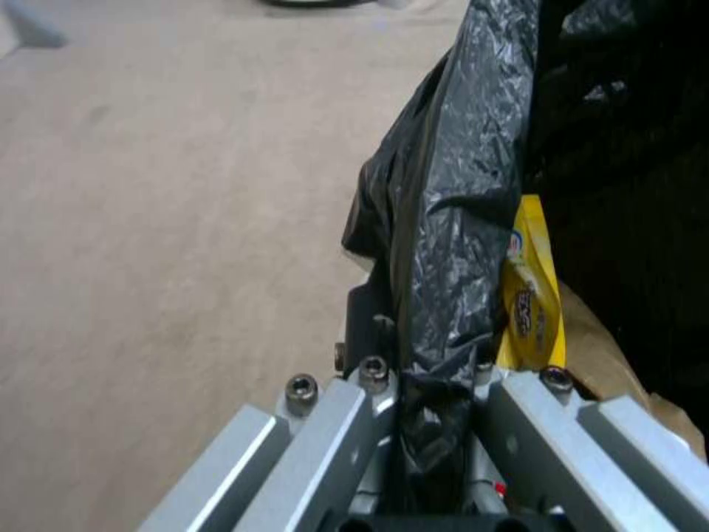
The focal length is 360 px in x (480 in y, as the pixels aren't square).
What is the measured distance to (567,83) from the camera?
0.592 feet

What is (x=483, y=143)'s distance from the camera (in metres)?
0.111

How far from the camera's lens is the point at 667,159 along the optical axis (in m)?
0.203

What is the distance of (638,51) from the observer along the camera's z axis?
17.6cm

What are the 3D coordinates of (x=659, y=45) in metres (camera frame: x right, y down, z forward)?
(0.150, -0.084, 0.178)

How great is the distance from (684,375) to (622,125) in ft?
0.420

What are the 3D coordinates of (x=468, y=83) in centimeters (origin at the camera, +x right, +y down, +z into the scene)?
(3.5, -4.3, 11.2)

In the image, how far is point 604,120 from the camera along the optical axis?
200 mm

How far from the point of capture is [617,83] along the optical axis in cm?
18.8

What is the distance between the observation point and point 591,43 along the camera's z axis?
0.166 m

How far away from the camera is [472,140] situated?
11.0 centimetres

